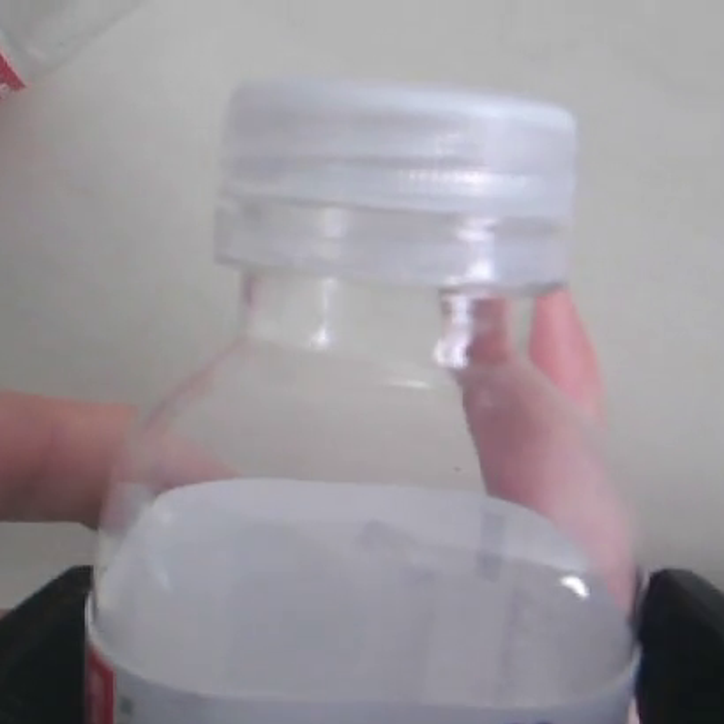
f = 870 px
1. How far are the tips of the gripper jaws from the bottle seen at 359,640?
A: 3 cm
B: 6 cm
A
